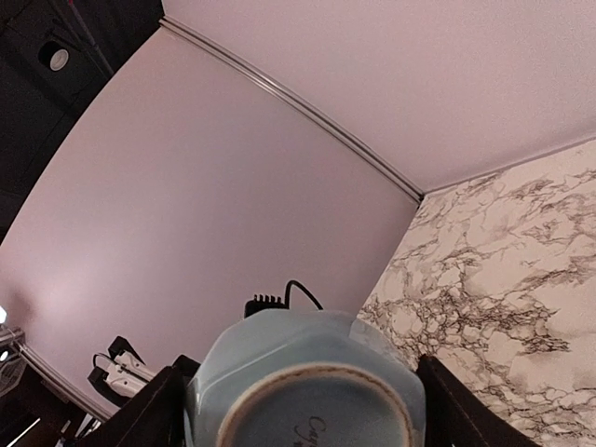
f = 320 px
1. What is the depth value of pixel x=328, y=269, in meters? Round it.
About 0.83 meters.
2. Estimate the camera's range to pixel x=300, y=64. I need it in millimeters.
About 707 millimeters.
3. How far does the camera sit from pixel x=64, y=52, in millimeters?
About 1472 millimeters.
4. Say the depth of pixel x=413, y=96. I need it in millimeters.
About 574 millimeters.
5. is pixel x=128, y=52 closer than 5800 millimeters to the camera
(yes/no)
Yes.
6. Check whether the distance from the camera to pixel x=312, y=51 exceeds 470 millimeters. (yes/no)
Yes.
